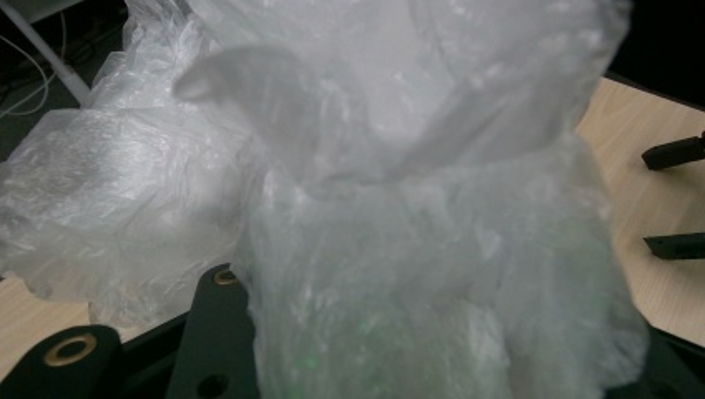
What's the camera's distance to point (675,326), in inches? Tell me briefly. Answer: From the viewpoint of this photo, point (675,326) is 10.7 inches away.
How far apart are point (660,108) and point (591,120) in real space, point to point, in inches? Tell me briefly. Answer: The 3D distance between point (660,108) and point (591,120) comes to 3.1 inches.
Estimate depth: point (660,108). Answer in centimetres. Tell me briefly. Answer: The camera sees point (660,108) at a depth of 39.4 centimetres.
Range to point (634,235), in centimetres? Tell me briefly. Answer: The distance between the lens and point (634,235) is 31.5 centimetres.
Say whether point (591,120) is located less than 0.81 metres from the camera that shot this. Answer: Yes
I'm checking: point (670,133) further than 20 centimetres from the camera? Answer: Yes
